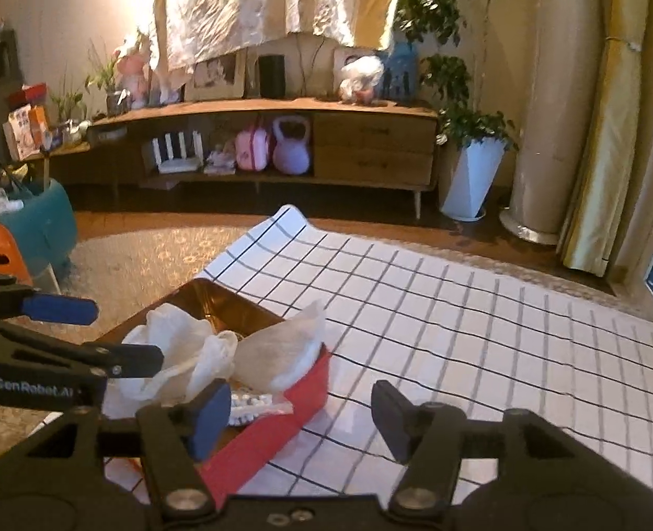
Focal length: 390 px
The nearer to the camera, of the point at 563,173 and the point at 272,164, is the point at 563,173.
Relative to the camera, the point at 556,149 sits at a depth of 1.35 m.
Of the point at 500,22 and the point at 277,43, the lower depth value goes to the point at 500,22.
Between the point at 247,3 and the point at 156,263, the one lying at greater depth is the point at 247,3.
